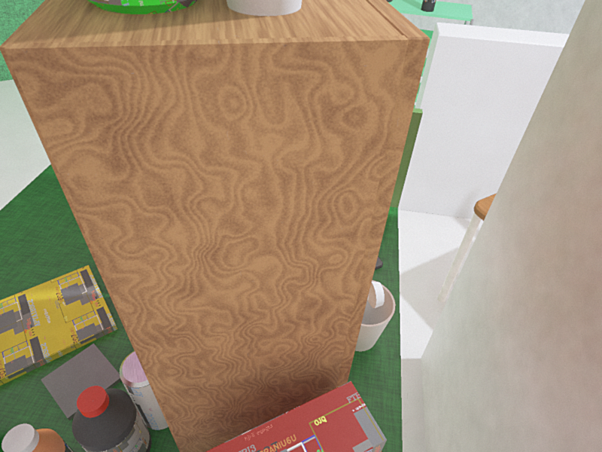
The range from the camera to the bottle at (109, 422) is 462 millimeters.
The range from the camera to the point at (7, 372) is 611 millimeters.
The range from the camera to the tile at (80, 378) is 614 millimeters.
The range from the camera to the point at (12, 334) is 658 millimeters.
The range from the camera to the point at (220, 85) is 216 millimeters.
